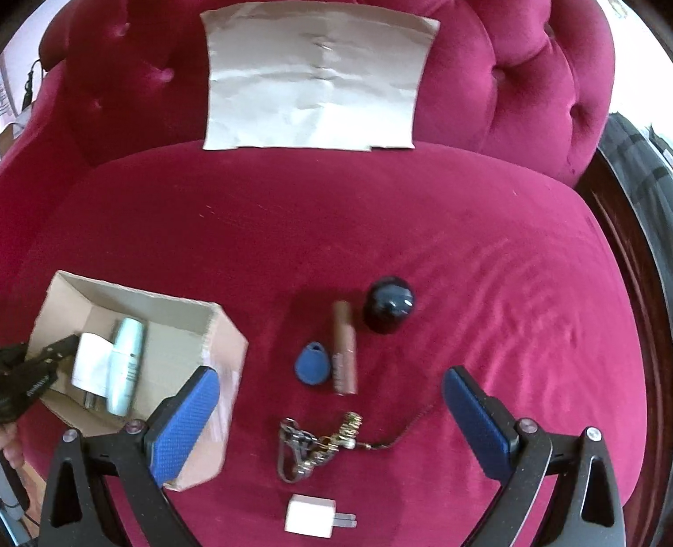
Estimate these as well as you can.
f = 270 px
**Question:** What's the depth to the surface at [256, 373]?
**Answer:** 0.201 metres

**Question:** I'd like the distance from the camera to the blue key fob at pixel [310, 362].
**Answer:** 0.204 metres

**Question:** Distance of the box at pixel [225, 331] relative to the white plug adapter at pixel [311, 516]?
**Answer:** 0.140 metres

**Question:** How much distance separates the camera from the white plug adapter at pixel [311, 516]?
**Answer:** 0.125 metres

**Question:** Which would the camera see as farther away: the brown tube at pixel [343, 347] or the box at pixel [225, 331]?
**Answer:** The brown tube

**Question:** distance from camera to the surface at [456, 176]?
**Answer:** 0.330 metres

